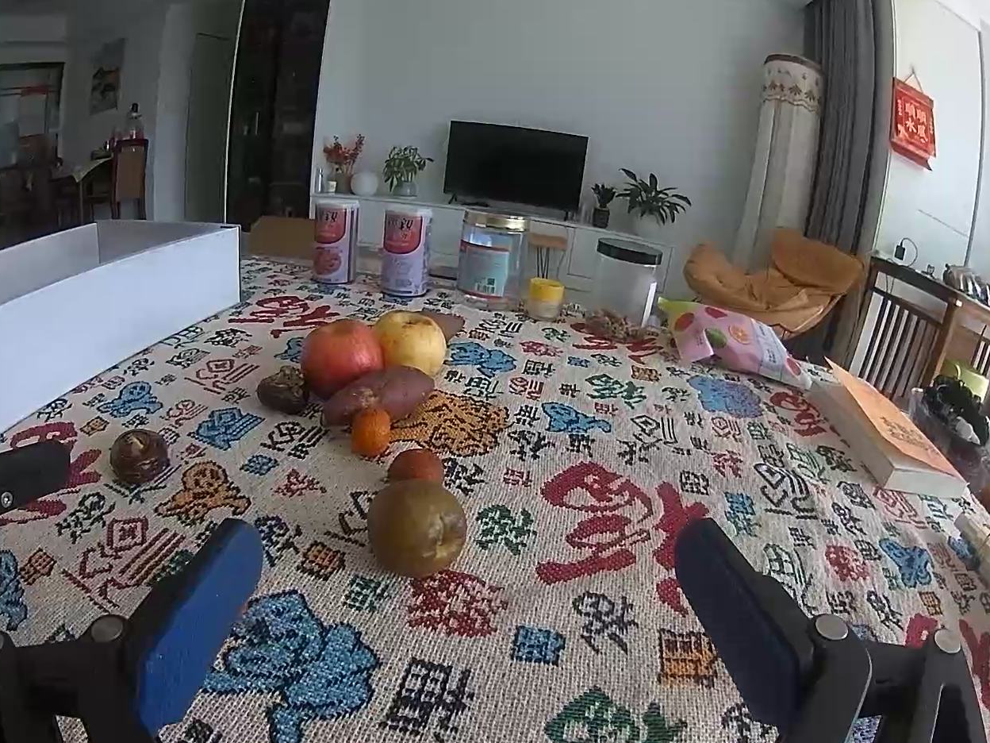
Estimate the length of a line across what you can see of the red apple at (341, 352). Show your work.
Physical span ≈ 6.3 cm
Edges: (303, 372), (375, 336)
Span in pixels = √((375 − 303)² + (372 − 336)²) = 80 px
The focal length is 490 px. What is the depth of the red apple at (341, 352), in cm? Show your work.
Depth = focal length × physical span / span in pixels = 490 × 6.3 / 80 = 38.6 cm
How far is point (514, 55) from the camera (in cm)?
256.3
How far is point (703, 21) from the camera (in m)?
2.159
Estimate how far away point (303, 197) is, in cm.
313.5
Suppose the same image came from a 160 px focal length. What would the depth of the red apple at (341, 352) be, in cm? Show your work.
Depth = focal length × physical span / span in pixels = 160 × 6.3 / 80 = 12.6 cm
